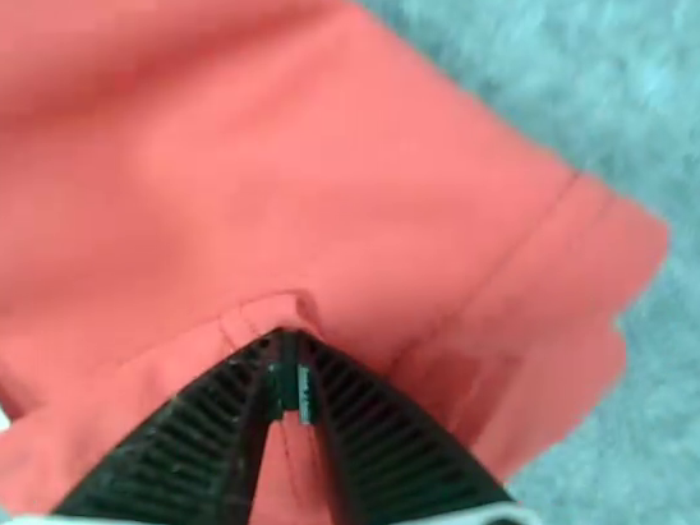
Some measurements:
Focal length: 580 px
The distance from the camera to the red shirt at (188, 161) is 124 mm.
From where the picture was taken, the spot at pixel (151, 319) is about 139 mm away.
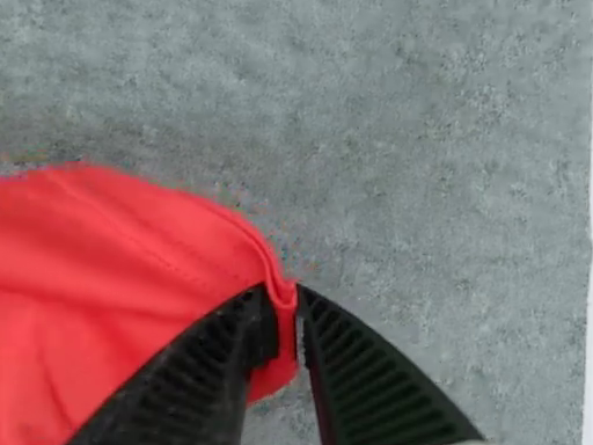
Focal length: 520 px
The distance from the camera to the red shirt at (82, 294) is 179 mm.
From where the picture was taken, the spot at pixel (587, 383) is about 335 mm away.
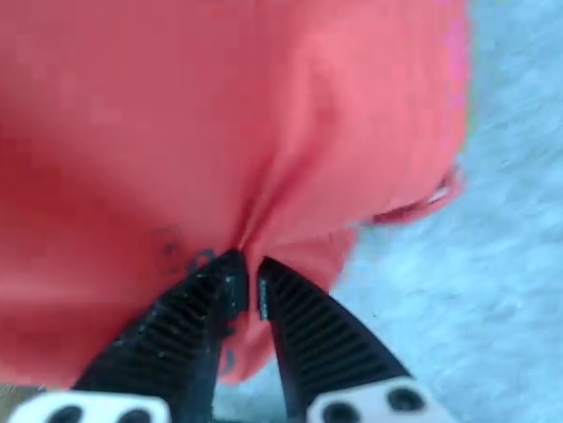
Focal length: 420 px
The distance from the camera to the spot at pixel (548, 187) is 170 mm.
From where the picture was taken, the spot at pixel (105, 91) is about 117 mm away.
